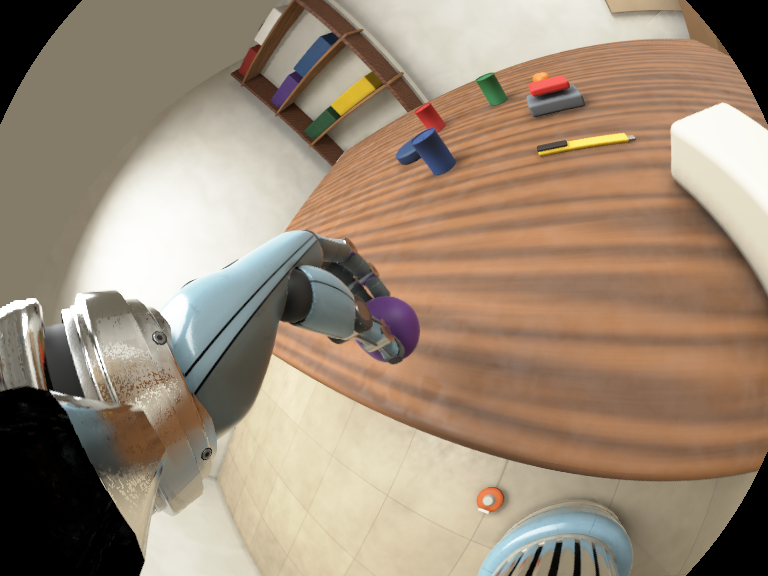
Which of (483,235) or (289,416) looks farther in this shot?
(289,416)

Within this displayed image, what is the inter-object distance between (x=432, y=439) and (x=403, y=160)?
1.086 meters

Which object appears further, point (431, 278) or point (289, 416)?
point (289, 416)

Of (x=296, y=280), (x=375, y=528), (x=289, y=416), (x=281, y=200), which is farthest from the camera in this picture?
(x=281, y=200)

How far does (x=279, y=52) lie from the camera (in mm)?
1727

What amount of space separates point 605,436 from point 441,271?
29.9 cm

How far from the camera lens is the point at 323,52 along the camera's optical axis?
1.528 metres

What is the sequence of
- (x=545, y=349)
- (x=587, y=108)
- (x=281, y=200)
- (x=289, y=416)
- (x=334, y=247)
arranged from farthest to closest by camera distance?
(x=281, y=200) > (x=289, y=416) > (x=587, y=108) > (x=545, y=349) > (x=334, y=247)

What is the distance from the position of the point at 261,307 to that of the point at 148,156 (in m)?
3.058

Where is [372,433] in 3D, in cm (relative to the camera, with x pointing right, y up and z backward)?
(-6.0, -75.5, -115.5)

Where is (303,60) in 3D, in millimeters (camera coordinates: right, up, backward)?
(-777, 2196, -1632)

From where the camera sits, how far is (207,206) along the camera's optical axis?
2.039m

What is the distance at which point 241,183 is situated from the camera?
228.5cm

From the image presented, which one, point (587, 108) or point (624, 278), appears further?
point (587, 108)

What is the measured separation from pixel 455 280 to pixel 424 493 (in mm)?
999

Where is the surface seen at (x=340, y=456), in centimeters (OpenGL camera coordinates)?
(-24.4, -94.7, -118.0)

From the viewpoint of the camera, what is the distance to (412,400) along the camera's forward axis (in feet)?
0.907

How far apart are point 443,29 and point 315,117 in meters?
1.828

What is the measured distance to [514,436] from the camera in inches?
7.14

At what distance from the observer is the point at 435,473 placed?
840mm

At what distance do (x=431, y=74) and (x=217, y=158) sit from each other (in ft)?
7.929

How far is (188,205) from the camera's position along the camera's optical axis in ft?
6.206

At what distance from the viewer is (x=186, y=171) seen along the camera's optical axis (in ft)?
6.004
